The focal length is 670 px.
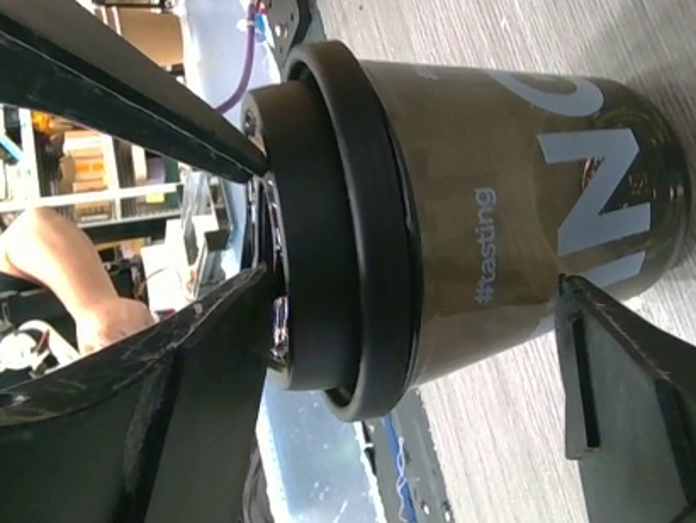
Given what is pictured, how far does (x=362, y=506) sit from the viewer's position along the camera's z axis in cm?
50.4

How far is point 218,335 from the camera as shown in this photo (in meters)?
0.113

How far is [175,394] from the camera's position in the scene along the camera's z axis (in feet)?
0.312

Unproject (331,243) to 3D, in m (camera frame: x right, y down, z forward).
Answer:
(-0.003, -0.003, 0.127)

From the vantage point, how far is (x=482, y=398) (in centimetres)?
30.5

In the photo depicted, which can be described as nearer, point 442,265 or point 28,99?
point 28,99

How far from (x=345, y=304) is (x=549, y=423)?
158 mm

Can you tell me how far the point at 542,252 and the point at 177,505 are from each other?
0.086 metres

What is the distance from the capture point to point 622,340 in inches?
3.91

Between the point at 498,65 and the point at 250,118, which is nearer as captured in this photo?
the point at 250,118

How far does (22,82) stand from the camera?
0.096m

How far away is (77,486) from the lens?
0.071 m

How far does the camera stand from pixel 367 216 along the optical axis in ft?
0.407

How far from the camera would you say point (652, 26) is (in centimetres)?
17.2

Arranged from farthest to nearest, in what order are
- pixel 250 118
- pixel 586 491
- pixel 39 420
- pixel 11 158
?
pixel 11 158, pixel 250 118, pixel 586 491, pixel 39 420

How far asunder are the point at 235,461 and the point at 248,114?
0.072 m

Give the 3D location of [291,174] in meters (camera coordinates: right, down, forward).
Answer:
(-0.011, -0.017, 0.127)

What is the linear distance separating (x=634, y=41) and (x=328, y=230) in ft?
0.381

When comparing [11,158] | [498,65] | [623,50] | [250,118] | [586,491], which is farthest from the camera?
[11,158]

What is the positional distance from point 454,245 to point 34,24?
0.079m

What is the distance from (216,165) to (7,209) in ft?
11.712

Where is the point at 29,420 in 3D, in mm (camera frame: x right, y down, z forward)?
(-31, 15, 69)

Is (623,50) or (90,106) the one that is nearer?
(90,106)
